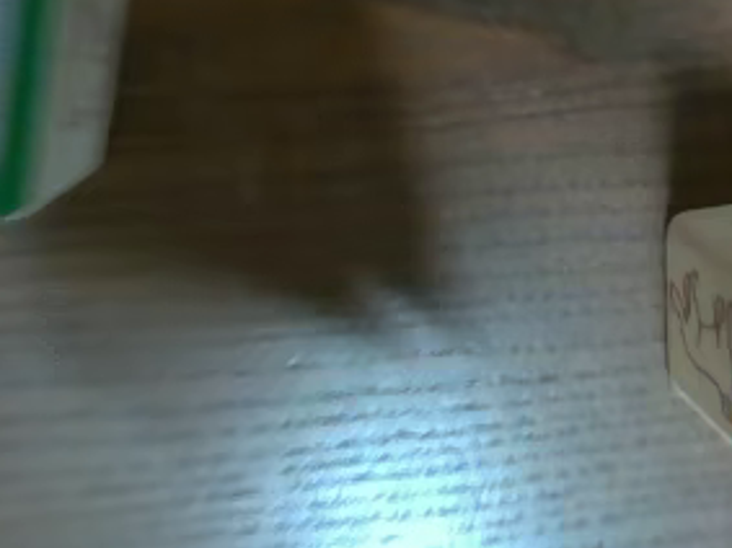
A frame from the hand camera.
**Question:** Is point [415, 244] more than 0.06 metres from where the picture was taken?
1: Yes
2: No
**Answer:** 1

**Question:** Depth-wise, which is further back, point [549, 381] or point [730, 267]?
1: point [730, 267]
2: point [549, 381]
**Answer:** 2

**Question:** In the actual world, point [547, 135] is how far from point [730, 267]?
1: 0.031 metres
2: 0.011 metres
3: 0.019 metres
4: 0.053 metres
**Answer:** 1

